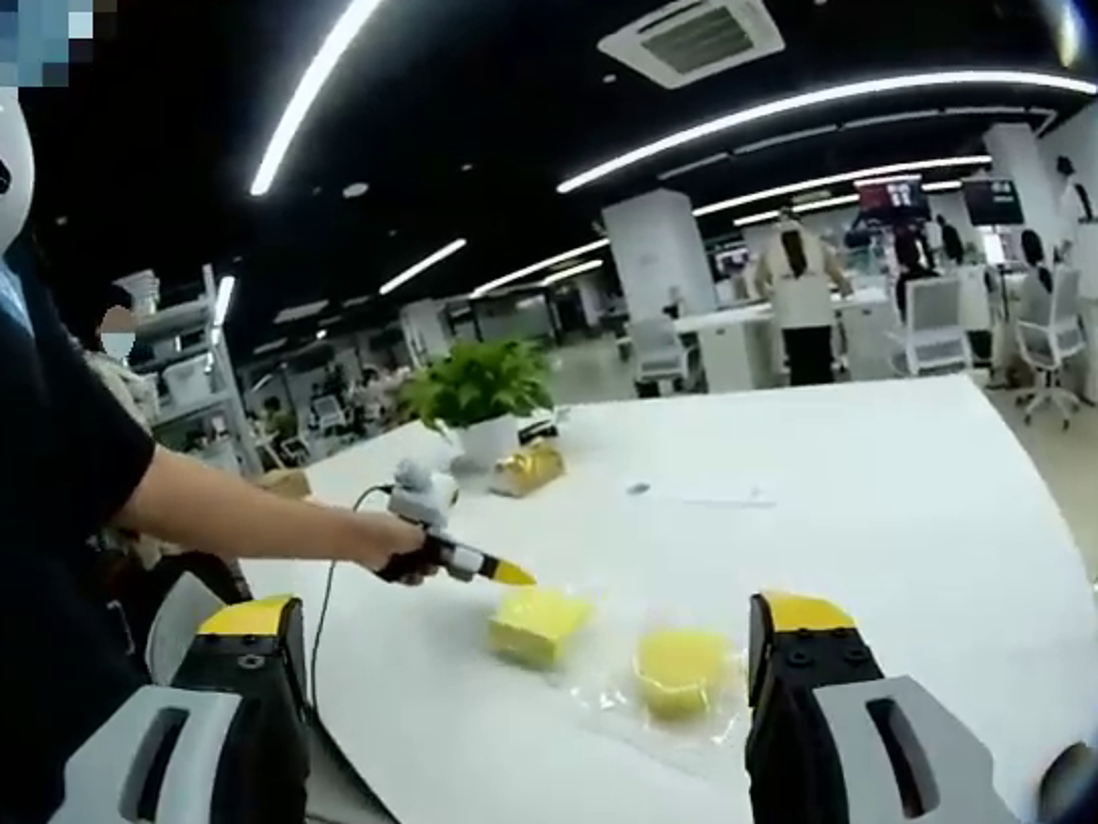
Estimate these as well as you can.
Could you check which is nearer to the camera, the yellow silicone block at [531, 625] or the plant? the yellow silicone block
I'd like to know the width of the plant. about 18.2 centimetres
Measure the plant for me, longest side. about 36.0 centimetres
